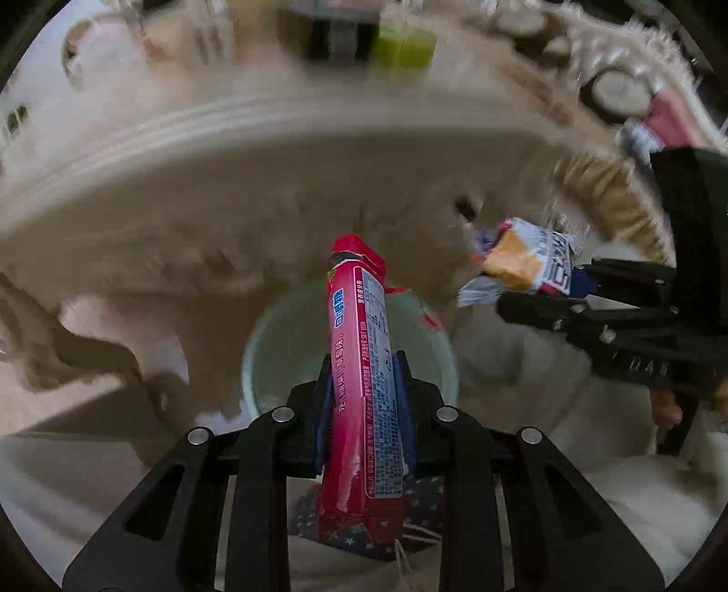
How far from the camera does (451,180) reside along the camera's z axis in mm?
258

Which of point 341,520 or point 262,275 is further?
point 262,275

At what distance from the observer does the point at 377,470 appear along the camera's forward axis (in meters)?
0.074

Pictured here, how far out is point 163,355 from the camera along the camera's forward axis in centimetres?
43.8

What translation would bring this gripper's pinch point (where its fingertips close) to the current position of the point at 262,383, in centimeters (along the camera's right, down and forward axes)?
(-11.1, 6.2, 15.2)

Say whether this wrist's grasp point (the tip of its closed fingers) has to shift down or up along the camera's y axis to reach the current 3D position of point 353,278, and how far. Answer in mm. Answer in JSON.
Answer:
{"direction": "up", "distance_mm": 42}

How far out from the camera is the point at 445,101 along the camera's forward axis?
135 mm

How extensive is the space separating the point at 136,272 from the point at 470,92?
295mm

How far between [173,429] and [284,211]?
1.505ft

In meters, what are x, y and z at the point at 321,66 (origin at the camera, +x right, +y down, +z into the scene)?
(-0.022, -0.119, 0.108)

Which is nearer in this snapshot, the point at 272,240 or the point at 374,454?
the point at 374,454

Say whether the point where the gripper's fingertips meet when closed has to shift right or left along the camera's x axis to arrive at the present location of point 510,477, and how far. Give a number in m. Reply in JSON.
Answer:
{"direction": "right", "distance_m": 0.041}

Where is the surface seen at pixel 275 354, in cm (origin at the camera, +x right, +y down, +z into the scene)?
(-10.6, 7.0, 31.7)

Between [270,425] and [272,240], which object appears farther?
[272,240]

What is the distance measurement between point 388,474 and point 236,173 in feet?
0.480

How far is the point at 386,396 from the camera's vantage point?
9.1 centimetres

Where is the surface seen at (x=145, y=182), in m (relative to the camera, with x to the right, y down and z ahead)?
(-0.099, -0.051, 0.090)

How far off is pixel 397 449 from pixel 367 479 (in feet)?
0.049

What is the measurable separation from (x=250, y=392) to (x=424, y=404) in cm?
23.2

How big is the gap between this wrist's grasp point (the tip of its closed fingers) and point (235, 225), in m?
0.134

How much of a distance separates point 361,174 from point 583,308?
6.23 inches

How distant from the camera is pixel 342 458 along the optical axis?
0.241 ft

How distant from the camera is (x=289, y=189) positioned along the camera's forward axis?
0.163 m

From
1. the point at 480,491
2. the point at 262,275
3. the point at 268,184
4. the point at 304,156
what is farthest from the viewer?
the point at 262,275

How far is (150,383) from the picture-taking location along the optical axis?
40.7 cm

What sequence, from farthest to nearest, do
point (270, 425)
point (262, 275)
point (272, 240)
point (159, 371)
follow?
point (159, 371)
point (262, 275)
point (272, 240)
point (270, 425)

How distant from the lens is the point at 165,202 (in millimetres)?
124
